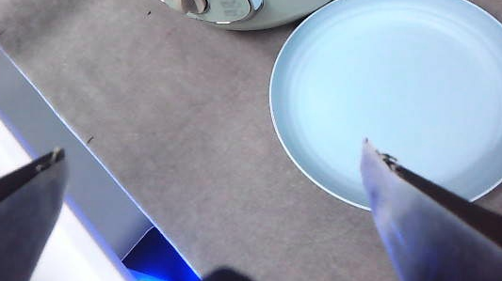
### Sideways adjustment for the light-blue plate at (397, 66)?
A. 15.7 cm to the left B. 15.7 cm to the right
B. 15.7 cm to the right

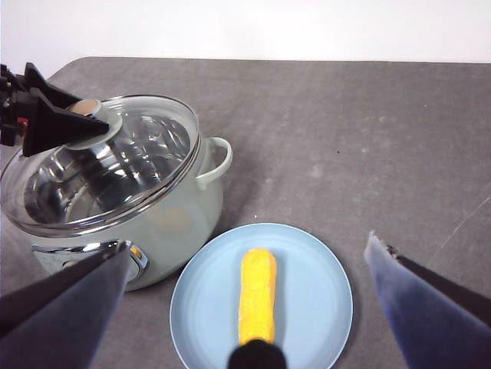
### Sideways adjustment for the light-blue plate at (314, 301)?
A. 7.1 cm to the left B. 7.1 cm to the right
B. 7.1 cm to the right

